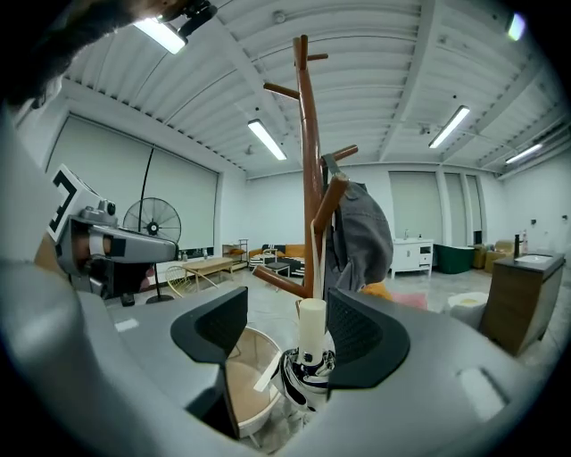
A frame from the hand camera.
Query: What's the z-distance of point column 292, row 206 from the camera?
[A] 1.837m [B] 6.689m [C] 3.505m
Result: C
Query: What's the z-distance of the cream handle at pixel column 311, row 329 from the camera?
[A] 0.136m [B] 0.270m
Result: A
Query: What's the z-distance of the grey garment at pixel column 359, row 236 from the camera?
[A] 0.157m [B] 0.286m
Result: A
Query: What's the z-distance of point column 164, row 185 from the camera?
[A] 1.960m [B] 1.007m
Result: A
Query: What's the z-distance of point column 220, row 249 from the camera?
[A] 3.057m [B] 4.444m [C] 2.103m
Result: A
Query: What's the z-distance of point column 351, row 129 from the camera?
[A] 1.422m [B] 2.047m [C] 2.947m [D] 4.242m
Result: B
